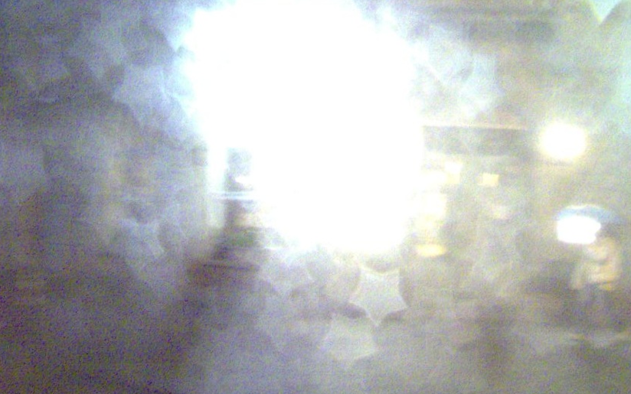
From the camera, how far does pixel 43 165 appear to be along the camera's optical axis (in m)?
18.6

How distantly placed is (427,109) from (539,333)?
3.75 meters

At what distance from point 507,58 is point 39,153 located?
11756 millimetres

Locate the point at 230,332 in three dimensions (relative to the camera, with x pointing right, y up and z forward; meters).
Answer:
(-1.12, -1.71, 9.87)

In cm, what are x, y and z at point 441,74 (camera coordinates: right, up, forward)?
(192, 181, 1184)

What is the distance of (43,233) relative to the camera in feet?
61.2

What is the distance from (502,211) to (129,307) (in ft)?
20.1

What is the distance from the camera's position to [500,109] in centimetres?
1208

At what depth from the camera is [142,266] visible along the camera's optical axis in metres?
14.9

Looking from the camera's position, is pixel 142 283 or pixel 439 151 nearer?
pixel 439 151

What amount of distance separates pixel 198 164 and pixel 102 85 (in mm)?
3715

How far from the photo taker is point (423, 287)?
481 inches

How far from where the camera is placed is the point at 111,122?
16061mm

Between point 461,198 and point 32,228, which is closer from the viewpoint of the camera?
point 461,198

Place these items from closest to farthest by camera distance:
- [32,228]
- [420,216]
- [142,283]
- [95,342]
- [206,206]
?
1. [95,342]
2. [420,216]
3. [206,206]
4. [142,283]
5. [32,228]

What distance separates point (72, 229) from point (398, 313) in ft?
28.1

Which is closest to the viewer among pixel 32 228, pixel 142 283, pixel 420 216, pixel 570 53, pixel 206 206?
pixel 570 53

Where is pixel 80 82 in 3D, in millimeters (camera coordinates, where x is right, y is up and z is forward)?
(-5231, 2454, 16728)

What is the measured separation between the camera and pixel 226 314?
11.3 meters

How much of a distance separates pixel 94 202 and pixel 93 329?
6706 mm

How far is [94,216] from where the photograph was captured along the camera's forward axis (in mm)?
16255

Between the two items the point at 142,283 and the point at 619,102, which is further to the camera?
the point at 142,283

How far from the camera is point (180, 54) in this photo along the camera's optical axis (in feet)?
46.4
